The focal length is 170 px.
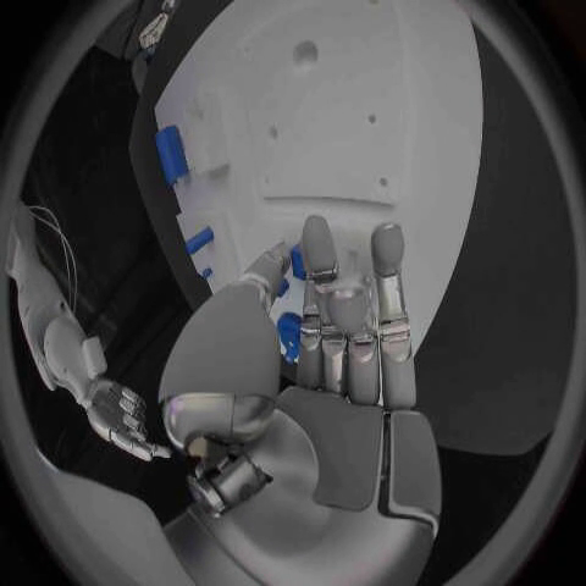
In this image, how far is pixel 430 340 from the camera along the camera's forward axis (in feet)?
0.425

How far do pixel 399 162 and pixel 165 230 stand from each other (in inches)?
18.80

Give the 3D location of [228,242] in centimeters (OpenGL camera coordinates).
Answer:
(-8.4, 5.1, -19.4)

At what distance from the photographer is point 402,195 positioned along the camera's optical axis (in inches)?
3.48

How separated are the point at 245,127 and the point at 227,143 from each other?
29 mm

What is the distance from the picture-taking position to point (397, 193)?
0.277 feet

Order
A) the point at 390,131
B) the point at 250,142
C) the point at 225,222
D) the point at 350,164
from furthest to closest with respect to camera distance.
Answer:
the point at 225,222
the point at 250,142
the point at 350,164
the point at 390,131

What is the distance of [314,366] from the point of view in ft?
0.324

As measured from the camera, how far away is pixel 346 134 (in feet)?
0.270

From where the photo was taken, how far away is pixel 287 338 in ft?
0.700

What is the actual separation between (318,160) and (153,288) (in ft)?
4.033

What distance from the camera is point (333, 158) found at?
9.4 cm

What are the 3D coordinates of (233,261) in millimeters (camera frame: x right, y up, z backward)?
(-82, 33, -208)

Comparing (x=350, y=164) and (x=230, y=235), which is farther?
(x=230, y=235)

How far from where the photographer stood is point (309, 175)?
10.8cm

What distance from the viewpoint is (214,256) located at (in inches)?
8.78

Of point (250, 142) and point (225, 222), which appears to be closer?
point (250, 142)

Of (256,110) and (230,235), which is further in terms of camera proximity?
(230,235)

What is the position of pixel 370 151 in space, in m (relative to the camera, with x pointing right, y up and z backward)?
(0.045, 0.068, -0.081)

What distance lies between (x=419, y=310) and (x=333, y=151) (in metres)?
0.120

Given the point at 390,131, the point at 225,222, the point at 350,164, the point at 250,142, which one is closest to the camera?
the point at 390,131

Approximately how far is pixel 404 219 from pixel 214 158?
169mm
